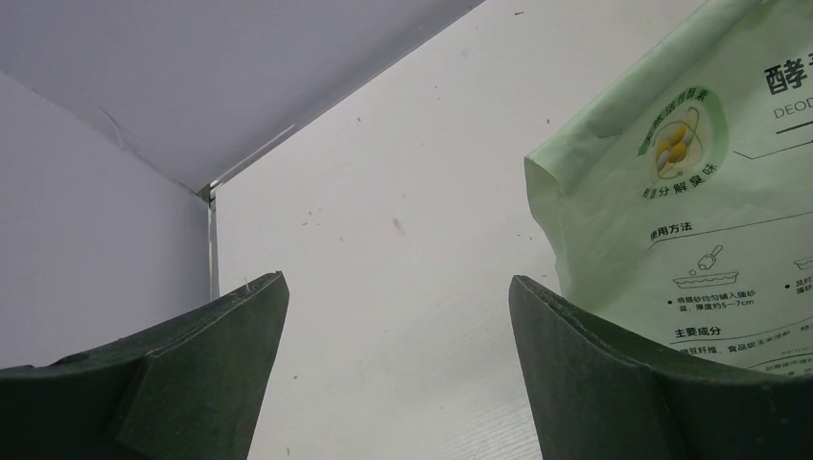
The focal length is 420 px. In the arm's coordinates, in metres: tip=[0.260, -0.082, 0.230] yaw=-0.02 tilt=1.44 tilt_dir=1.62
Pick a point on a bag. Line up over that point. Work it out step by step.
Bag: pixel (670, 184)
Spot straight below the gripper: (538, 390)
Offset right in the image ~ 0.101 m
Offset up in the image ~ 0.051 m
Image right, in the arm's axes = (cos(yaw), sin(yaw)) = (cos(-0.02), sin(-0.02)) = (1.000, -0.020)
Image up, in the arm's axes = (-sin(yaw), cos(yaw)) = (0.020, 1.000)
Move = offset right * image right + offset up * image up = 0.101 * (1.000, -0.020) + 0.051 * (0.020, 1.000) = (0.102, 0.049) m
Goal = tip + move = (0.260, -0.082) + (0.102, 0.049) = (0.362, -0.033) m
Distance to move = sqrt(0.102**2 + 0.049**2) = 0.113 m
Lined up before moving (within 0.02 m)? 0.113 >= 0.02, so no
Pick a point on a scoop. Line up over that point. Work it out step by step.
Scoop: pixel (707, 263)
Spot straight below the gripper: (538, 390)
Offset right in the image ~ 0.109 m
Offset up in the image ~ 0.023 m
Image right, in the arm's axes = (cos(yaw), sin(yaw)) = (cos(-0.02), sin(-0.02)) = (1.000, -0.020)
Image up, in the arm's axes = (-sin(yaw), cos(yaw)) = (0.020, 1.000)
Move = offset right * image right + offset up * image up = 0.109 * (1.000, -0.020) + 0.023 * (0.020, 1.000) = (0.109, 0.021) m
Goal = tip + move = (0.260, -0.082) + (0.109, 0.021) = (0.369, -0.061) m
Distance to move = sqrt(0.109**2 + 0.021**2) = 0.111 m
Lined up before moving (within 0.02 m)? 0.111 >= 0.02, so no
